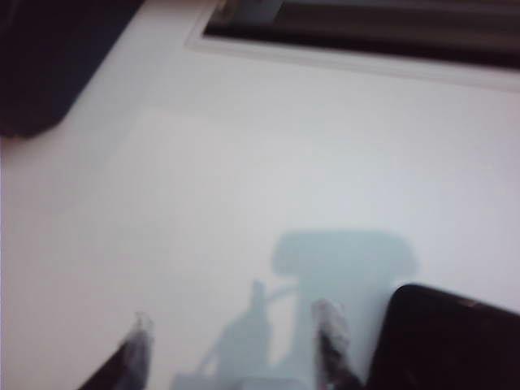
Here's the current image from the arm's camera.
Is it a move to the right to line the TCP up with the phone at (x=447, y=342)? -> Yes.
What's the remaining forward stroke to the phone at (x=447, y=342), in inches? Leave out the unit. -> 2.5
